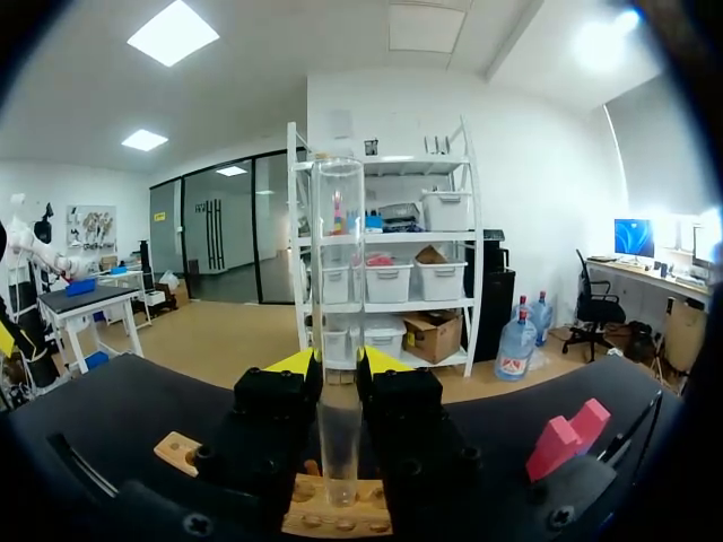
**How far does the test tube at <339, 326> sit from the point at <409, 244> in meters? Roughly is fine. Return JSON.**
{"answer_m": 1.7}

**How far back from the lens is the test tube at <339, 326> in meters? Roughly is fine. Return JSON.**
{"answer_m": 0.1}

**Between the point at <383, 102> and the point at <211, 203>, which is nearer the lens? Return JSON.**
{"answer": "point at <383, 102>"}

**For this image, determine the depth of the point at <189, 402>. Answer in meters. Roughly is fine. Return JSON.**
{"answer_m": 0.3}

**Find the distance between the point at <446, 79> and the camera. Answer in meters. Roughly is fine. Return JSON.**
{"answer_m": 1.6}

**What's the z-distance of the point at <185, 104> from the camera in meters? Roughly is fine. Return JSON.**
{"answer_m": 1.8}

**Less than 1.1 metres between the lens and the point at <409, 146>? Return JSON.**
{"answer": false}

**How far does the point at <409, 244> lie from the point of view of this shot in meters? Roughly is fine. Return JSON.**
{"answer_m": 1.8}

